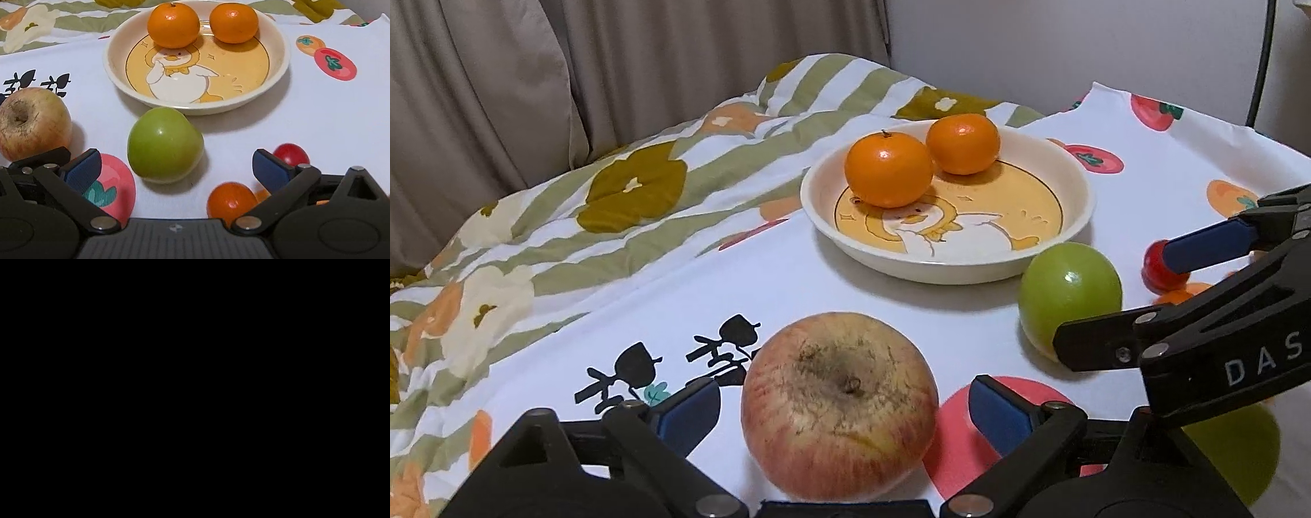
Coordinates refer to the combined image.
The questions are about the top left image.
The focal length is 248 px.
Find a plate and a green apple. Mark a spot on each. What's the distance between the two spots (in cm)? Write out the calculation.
Plate: at (112, 68), depth ≈ 23.7 cm
Green apple: at (164, 146), depth ≈ 15.5 cm
Gap across the image ≈ 8.0 cm
Depth gap = 23.7 − 15.5 = 8.2 cm
Distance = √(gap across the image² + depth gap²) = √(8.0² + 8.2²) = 11.5 cm
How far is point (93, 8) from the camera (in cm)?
82.6
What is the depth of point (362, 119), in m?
0.196
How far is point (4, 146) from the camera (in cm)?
15.8
